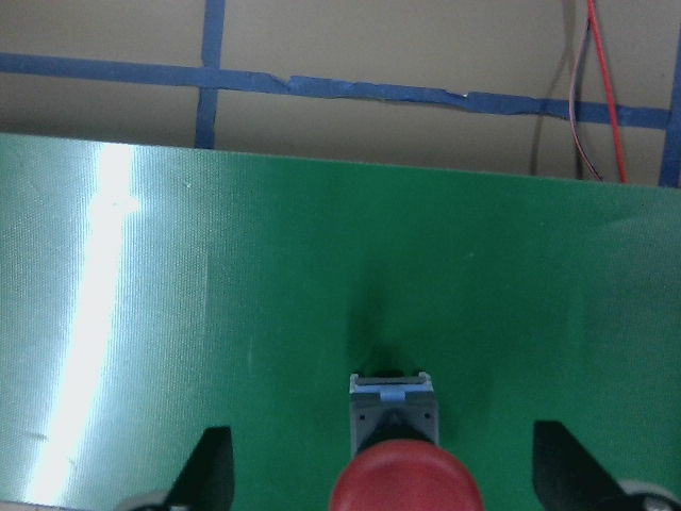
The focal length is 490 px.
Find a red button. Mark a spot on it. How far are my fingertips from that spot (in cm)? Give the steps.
Where the fingertips would meet: pixel (379, 433), depth: about 16.0 cm
Red button: pixel (398, 474), depth: about 15.6 cm
Ahead = object depth - fingertip depth = 15.6 - 16.0 = -0.4 cm
Right of the fingertips: about 0.6 cm
Down from the fingertips: about 1.1 cm
Total distance = sqrt(ahead^2 + right^2 + down^2) = sqrt((-0.4)^2 + 0.6^2 + 1.1^2) = 1.3 cm
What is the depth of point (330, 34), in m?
0.249
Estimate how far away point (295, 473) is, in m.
0.197
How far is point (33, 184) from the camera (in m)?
0.194
